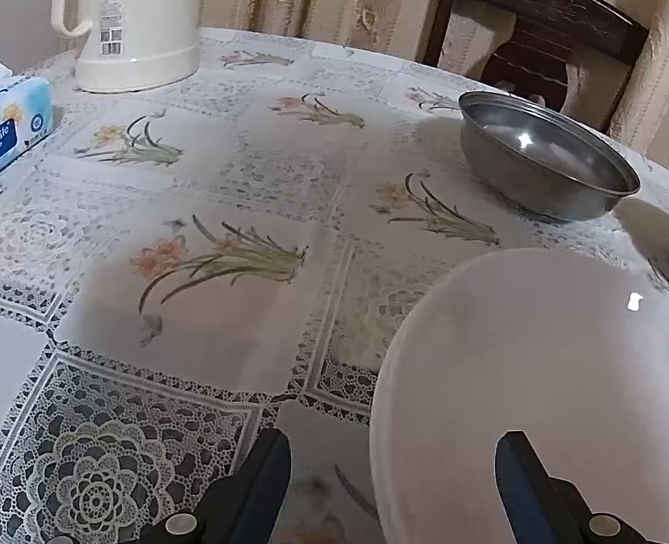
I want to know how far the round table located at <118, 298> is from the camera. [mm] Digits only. 171
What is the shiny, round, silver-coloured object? It is a metal bowl.
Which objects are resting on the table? metal bowl, large white dish, cream jug-like container, blue and white tissue pack
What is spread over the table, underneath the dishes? a floral, lace-patterned tablecloth
